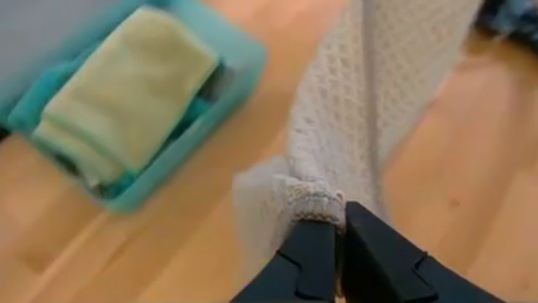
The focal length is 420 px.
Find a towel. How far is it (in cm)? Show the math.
Pixel: (112, 116)
Endpoints: (73, 164), (183, 25)
Apparent span = sqrt((183 - 73)^2 + (164 - 25)^2) = 177 px
Real span: about 18.8 cm
Distance = focal length * real span / apparent span = 420 * 18.8 / 177 = 44.6 cm
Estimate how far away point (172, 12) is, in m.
0.53
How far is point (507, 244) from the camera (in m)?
0.51
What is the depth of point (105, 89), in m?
0.42
